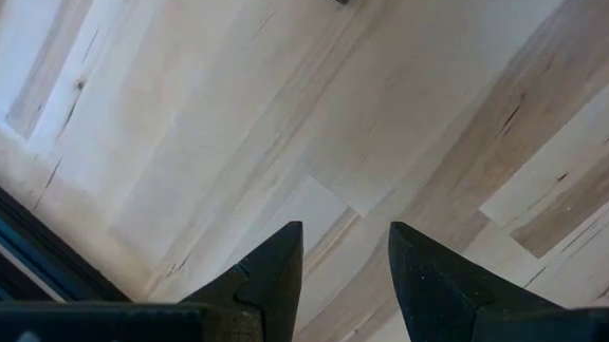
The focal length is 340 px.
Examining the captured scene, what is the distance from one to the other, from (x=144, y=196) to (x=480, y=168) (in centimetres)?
21.9

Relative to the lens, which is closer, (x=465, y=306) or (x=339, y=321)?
(x=465, y=306)

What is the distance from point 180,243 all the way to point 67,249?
100mm

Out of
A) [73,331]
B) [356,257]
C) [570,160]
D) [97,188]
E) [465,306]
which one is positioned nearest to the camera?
[73,331]

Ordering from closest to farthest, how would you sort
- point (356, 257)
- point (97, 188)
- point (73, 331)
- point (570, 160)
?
point (73, 331) → point (570, 160) → point (356, 257) → point (97, 188)

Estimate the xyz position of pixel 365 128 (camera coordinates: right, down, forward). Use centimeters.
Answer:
(3.5, -2.5, 19.7)

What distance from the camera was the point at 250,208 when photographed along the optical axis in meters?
0.225

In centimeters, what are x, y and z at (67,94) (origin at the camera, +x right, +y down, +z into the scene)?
(-16.6, -5.3, 24.6)

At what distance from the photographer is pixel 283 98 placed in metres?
0.206

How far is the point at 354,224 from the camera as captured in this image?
20.9cm

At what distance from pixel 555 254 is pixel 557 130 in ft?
0.227

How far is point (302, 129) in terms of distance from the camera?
206 millimetres

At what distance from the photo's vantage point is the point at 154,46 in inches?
8.72

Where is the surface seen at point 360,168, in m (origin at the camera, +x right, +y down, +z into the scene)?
(0.033, -0.001, 0.202)

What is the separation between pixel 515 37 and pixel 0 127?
352mm

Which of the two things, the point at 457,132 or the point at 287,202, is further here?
the point at 287,202

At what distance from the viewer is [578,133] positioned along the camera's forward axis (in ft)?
0.553

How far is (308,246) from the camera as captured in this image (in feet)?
0.721

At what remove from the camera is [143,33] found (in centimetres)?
22.2

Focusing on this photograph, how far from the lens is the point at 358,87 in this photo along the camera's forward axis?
19.3 centimetres

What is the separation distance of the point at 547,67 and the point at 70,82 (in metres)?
0.294

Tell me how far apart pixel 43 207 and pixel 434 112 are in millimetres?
293
